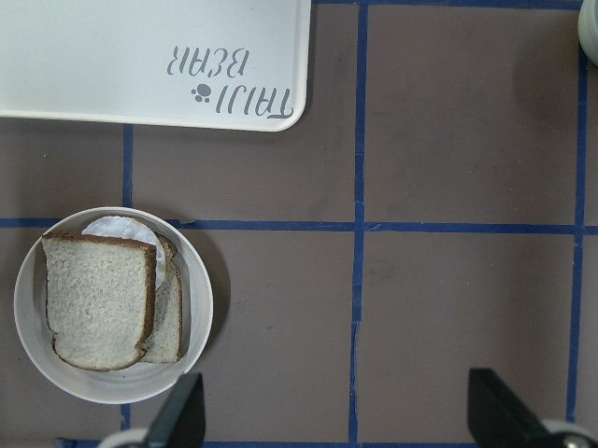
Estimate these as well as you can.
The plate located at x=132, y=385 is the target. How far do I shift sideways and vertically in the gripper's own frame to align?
Left 19.1 cm / down 14.4 cm
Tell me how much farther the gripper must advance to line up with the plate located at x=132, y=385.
28.2 cm
